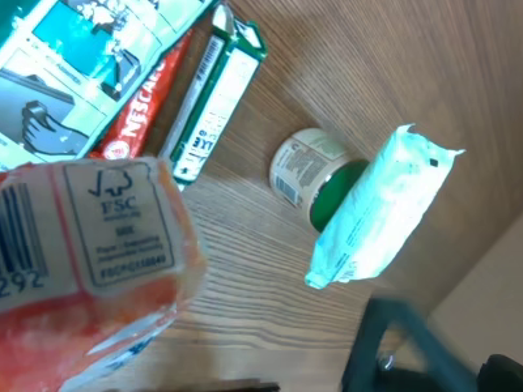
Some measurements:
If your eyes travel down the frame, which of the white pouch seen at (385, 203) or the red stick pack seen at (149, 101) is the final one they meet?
the white pouch
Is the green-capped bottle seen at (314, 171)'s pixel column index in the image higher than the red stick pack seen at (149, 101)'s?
yes
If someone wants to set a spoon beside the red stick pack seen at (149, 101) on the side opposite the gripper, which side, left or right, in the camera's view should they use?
left
